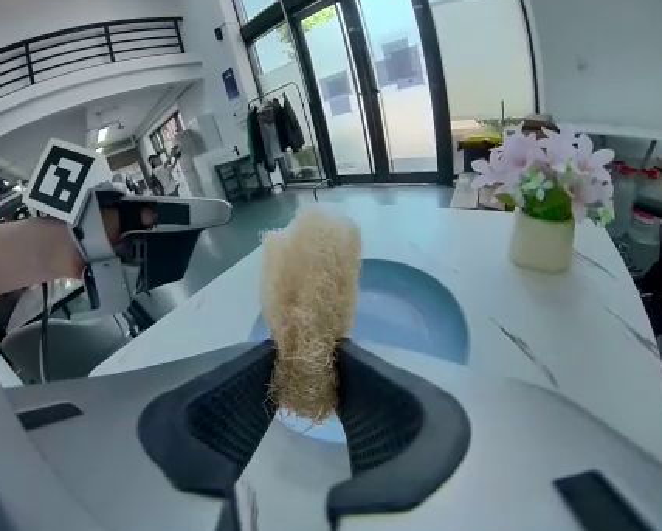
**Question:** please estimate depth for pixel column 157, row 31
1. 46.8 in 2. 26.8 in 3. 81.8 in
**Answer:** 3

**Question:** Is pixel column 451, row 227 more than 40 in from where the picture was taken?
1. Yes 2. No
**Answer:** 2

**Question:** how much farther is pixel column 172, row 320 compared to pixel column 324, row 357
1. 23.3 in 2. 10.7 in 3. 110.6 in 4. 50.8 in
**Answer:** 2

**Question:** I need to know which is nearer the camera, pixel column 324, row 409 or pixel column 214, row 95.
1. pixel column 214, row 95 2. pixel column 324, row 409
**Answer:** 2

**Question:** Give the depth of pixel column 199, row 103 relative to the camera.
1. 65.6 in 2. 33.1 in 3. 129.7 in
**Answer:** 3

